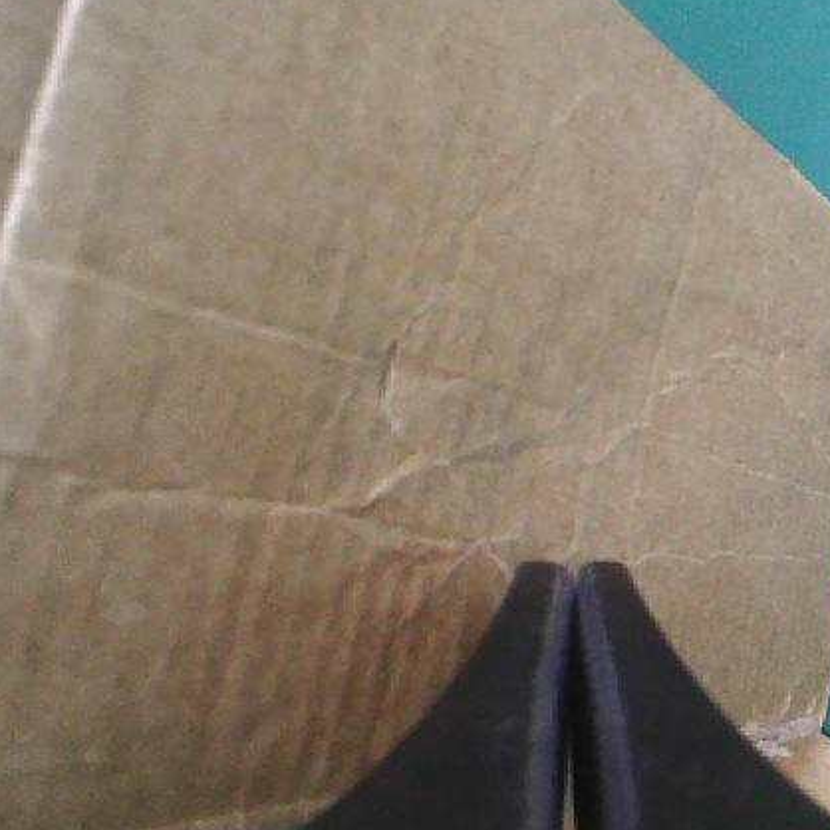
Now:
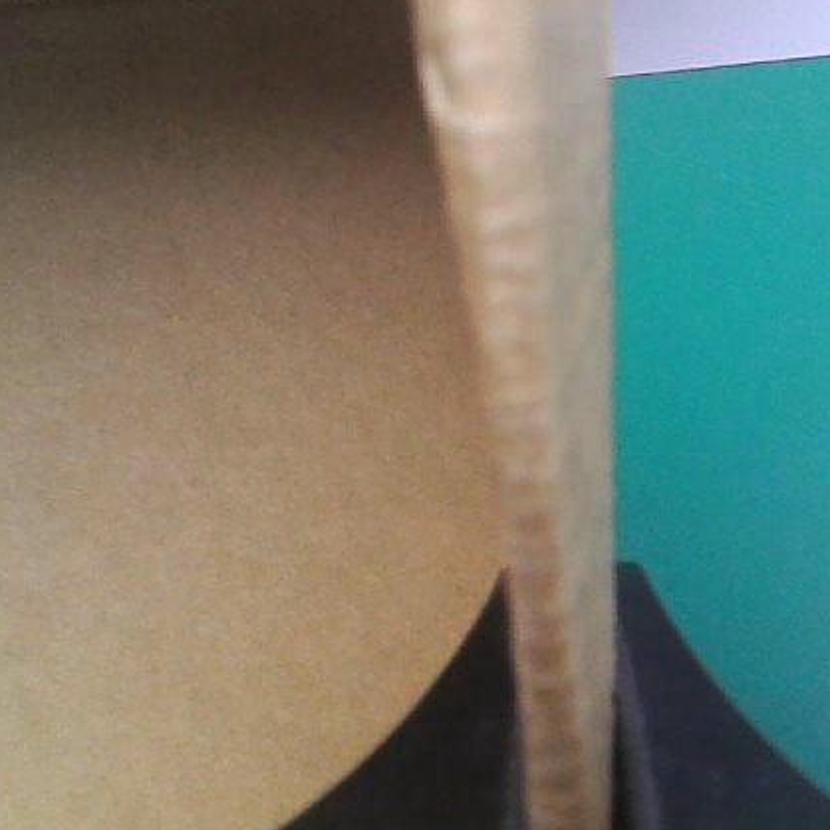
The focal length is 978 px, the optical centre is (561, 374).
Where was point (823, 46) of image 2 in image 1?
out of view
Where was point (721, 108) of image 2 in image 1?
out of view
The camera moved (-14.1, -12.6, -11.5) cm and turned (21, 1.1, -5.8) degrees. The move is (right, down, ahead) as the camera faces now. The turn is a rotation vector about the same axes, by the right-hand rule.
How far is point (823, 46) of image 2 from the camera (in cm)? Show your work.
In image 1: out of view, so can't triangulate
Depth by eye: about 63.8 cm
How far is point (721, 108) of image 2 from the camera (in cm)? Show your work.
In image 1: out of view, so can't triangulate
Depth by eye: about 65.5 cm
